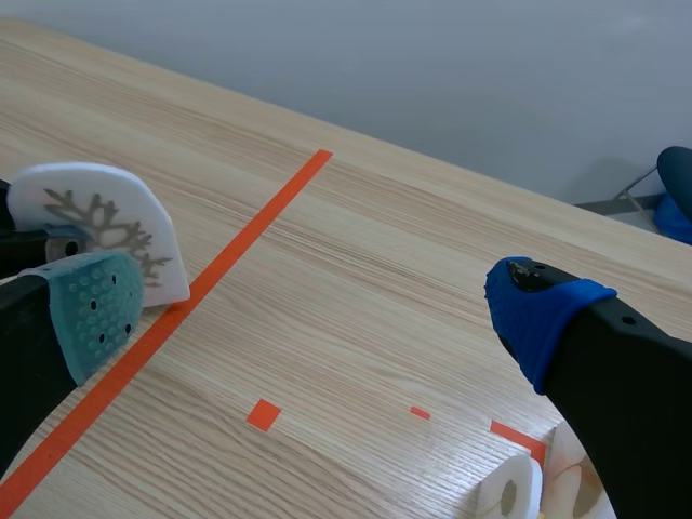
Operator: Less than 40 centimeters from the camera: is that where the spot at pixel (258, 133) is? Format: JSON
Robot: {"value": false}
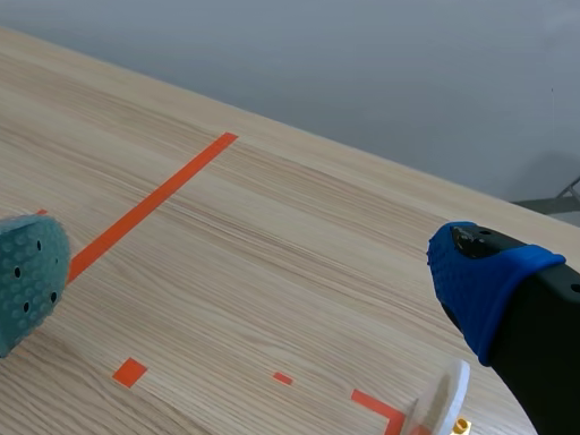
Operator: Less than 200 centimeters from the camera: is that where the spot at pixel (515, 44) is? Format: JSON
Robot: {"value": true}
